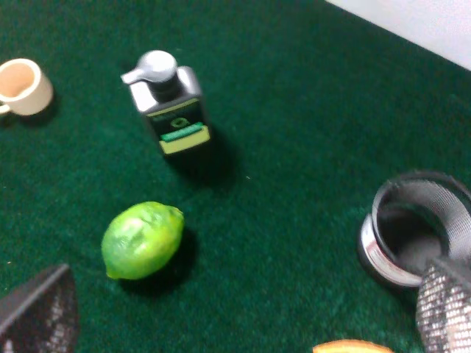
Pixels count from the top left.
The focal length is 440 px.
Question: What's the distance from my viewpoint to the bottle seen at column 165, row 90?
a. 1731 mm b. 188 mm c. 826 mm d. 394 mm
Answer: d

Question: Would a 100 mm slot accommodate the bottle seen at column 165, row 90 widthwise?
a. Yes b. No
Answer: a

